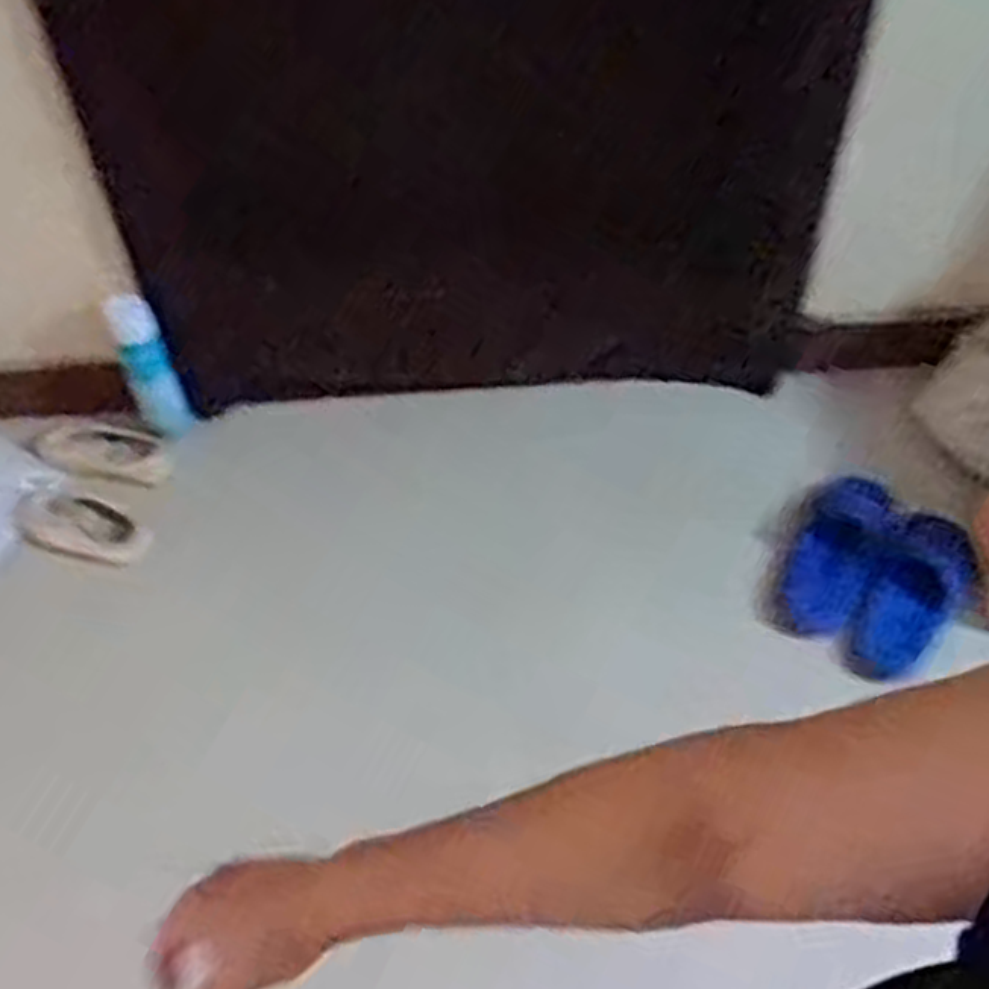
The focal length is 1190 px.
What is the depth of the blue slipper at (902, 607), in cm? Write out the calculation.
Edges: (946, 518), (883, 682)
Physical size across the view: about 25.8 cm
Apparent size = sqrt((946 - 883)^2 + (682 - 518)^2) = 176 px
Distance = focal length * physical size / apparent size = 1190 * 25.8 / 176 = 174.4 cm
